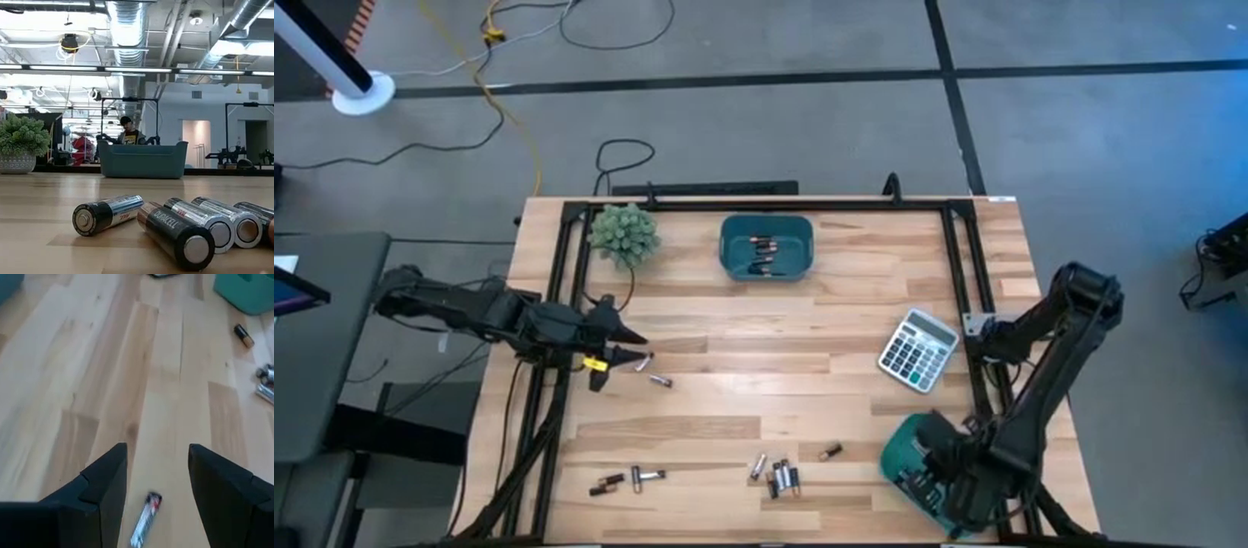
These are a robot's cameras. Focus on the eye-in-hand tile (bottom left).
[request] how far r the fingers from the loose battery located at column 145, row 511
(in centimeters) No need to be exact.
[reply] Roughly 13 cm.
